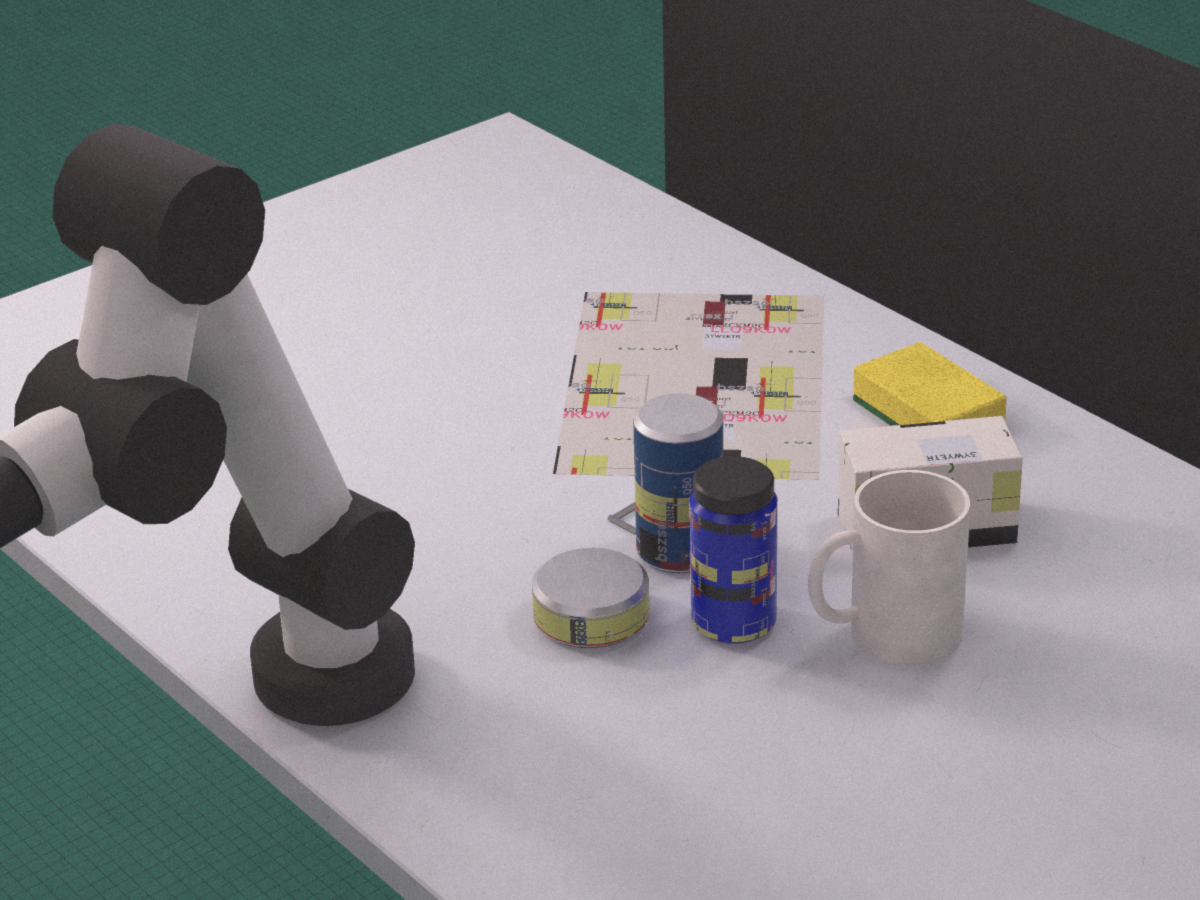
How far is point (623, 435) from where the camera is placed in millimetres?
2209

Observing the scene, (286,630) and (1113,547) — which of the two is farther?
(1113,547)

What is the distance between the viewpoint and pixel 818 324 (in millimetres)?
2353

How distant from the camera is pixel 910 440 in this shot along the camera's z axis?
2046mm

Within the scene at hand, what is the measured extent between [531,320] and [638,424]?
400 mm

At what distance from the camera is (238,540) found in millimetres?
1871

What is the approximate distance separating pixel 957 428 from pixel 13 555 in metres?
0.73

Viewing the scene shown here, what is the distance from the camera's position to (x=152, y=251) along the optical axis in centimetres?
160.3

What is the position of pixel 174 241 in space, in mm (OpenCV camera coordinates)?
(-250, -123, 1608)

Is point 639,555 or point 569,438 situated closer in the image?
point 639,555

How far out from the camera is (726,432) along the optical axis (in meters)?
2.21

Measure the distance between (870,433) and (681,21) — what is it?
2.871 feet

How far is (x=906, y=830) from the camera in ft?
5.86

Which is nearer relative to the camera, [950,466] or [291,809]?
[950,466]

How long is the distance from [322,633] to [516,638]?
16.3cm

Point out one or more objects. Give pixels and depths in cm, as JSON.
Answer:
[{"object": "sponge", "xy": [923, 389], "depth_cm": 219.4}]

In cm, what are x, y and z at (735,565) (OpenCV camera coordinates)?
(9.5, 8.1, 192.2)

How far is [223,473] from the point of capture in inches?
85.73
